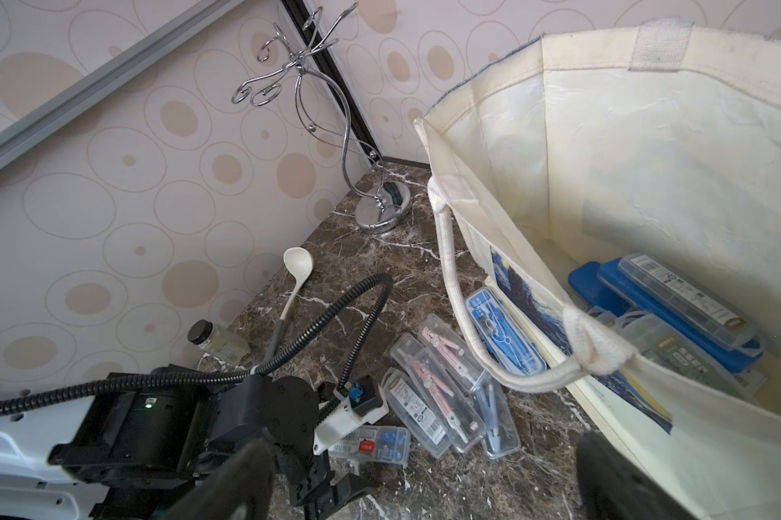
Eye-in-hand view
### Would moving the gripper 10 centimeters in its pointing direction leave it still before the barcode label at (413,405)? True or false?
true

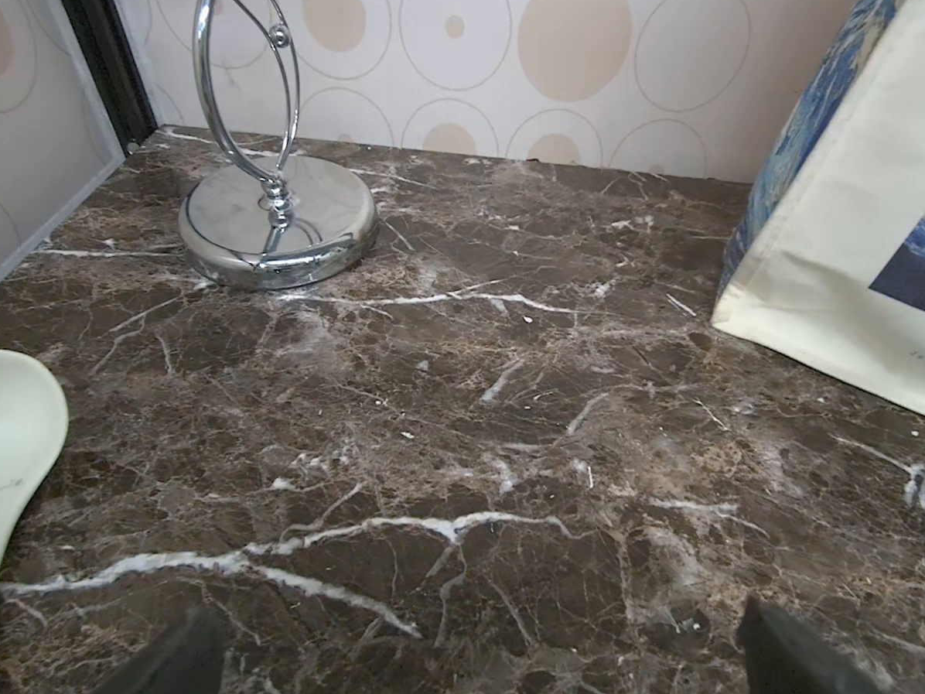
### Would moving the gripper 9 centimeters in its pointing direction leave it still before the canvas bag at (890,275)? True or false?
true

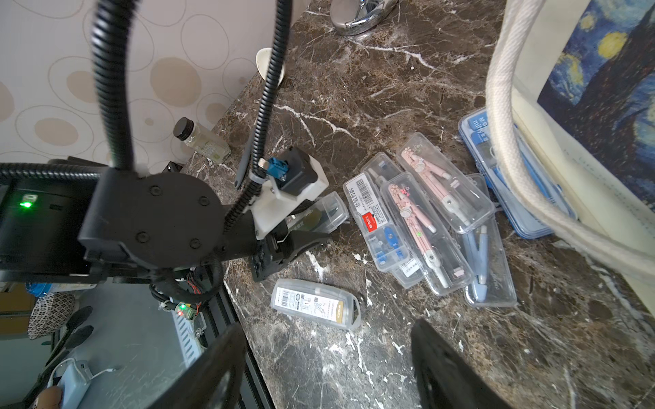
### Would moving the gripper 10 centimeters in its pointing direction leave it still before the blue-lidded case at (474,124)? True or false?
true

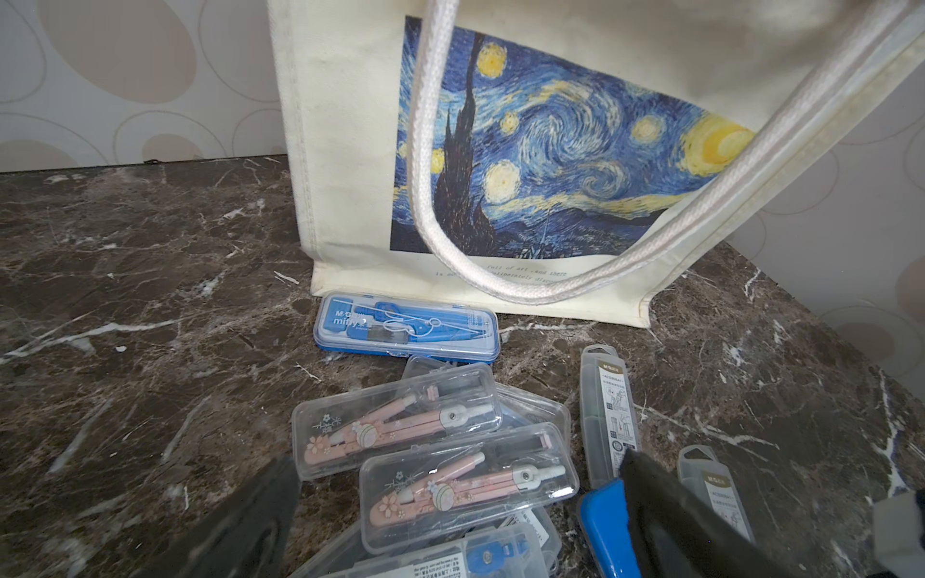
### Would moving the gripper 2.6 centimeters in its pointing direction leave it still before the labelled case at (438,488)? True or false?
true

